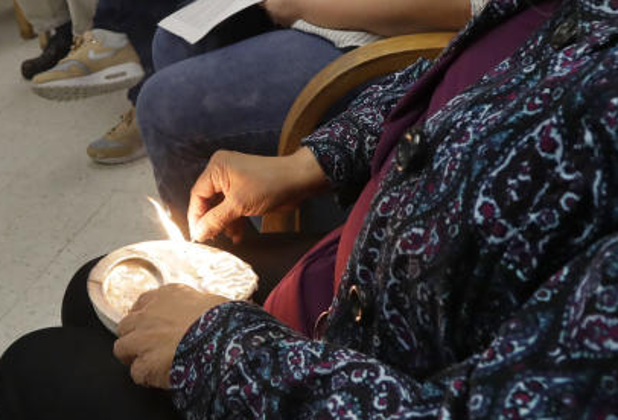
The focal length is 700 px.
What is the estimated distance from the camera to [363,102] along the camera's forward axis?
109cm

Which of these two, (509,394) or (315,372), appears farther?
(315,372)

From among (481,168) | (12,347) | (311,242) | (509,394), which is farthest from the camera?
(311,242)

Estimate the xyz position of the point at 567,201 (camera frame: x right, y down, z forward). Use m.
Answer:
(0.16, -0.01, 0.49)

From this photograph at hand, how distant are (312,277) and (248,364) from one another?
1.02ft

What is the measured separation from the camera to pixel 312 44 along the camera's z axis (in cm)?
139

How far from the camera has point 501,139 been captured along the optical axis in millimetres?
531

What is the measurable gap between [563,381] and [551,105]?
0.60 feet

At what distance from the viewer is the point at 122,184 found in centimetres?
208

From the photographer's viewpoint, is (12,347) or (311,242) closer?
(12,347)

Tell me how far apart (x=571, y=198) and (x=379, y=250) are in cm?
20

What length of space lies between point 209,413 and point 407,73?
669mm

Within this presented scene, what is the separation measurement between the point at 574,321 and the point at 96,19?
1.87 metres

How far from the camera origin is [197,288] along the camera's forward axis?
0.82 meters

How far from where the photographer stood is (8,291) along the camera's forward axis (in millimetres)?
1687

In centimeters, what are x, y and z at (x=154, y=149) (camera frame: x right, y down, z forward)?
(-32, -12, 141)

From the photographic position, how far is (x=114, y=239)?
6.13 feet

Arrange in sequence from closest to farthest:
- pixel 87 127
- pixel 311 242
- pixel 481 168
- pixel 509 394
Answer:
pixel 509 394 < pixel 481 168 < pixel 311 242 < pixel 87 127

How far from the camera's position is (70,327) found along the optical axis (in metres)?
0.82

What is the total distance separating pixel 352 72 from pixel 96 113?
1.53 meters

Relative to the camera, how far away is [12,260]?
1775mm

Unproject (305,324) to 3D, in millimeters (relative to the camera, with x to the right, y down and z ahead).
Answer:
(-11, 134, 883)

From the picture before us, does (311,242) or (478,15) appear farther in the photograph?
(311,242)
